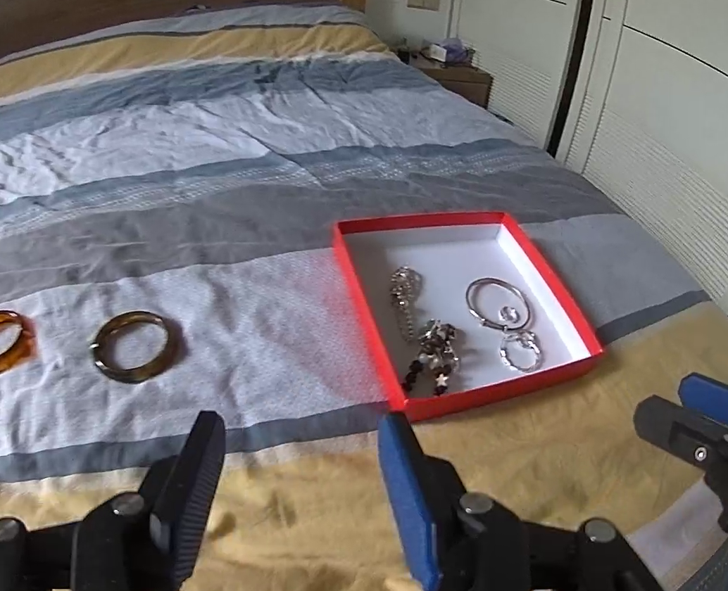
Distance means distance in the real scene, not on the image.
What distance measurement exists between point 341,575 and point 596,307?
1.242 feet

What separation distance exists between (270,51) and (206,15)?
34.2 cm

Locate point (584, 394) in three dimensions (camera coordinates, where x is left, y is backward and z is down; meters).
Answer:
(-0.204, -0.354, 0.087)

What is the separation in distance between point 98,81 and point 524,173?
1087 mm

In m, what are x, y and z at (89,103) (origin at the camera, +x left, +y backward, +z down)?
(0.620, -0.784, -0.459)

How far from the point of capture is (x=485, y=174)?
25.70 inches

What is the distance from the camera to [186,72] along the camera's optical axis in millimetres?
967

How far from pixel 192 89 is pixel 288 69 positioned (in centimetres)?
29.8

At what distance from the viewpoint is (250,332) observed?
14.08 inches

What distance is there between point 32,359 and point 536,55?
5.894ft

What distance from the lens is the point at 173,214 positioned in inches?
18.82

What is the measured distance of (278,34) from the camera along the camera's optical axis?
121.3cm

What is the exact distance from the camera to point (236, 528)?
24.1 cm

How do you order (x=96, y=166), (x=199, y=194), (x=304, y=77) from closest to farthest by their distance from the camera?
(x=199, y=194)
(x=96, y=166)
(x=304, y=77)

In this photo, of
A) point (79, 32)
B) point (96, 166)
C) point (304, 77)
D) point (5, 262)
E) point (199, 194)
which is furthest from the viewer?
point (79, 32)

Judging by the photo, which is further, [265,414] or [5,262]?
[5,262]

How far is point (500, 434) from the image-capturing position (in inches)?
12.51

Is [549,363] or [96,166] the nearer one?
[549,363]

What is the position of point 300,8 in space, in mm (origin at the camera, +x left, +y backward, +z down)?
(193, -1326, -1057)

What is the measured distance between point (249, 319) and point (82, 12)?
1643 mm

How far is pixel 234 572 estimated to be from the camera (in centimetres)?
21.4

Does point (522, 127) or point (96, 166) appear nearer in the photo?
point (96, 166)

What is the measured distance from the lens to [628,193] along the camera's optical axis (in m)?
1.224
